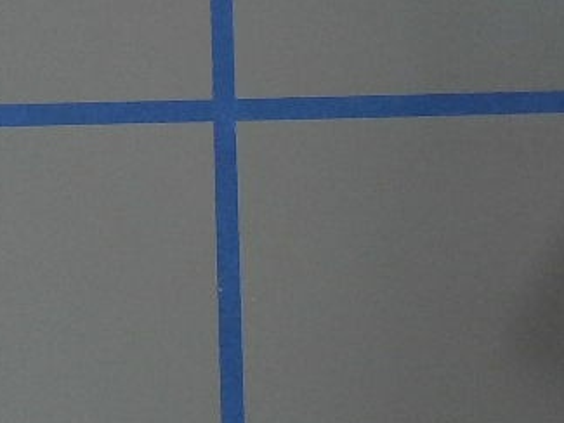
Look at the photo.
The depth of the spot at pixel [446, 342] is 367 mm.
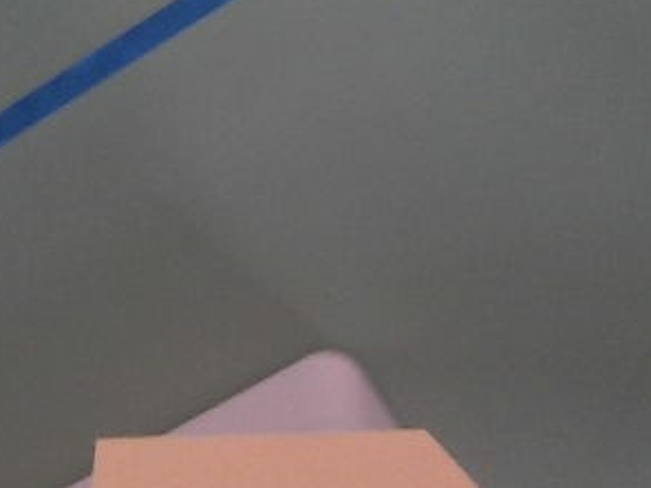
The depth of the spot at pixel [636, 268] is 339 mm.
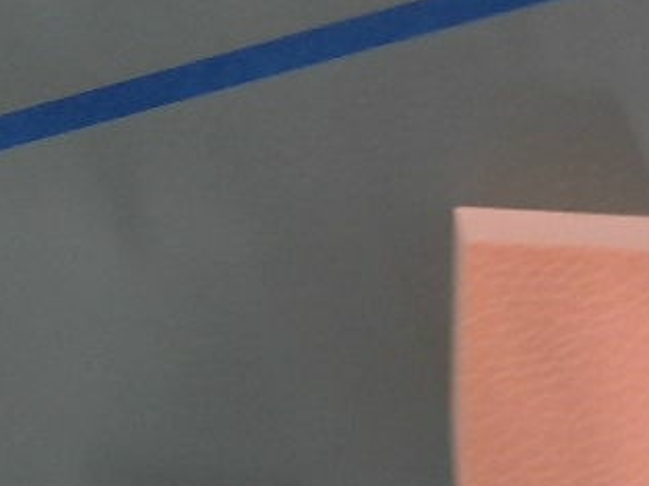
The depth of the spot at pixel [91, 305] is 285 mm.
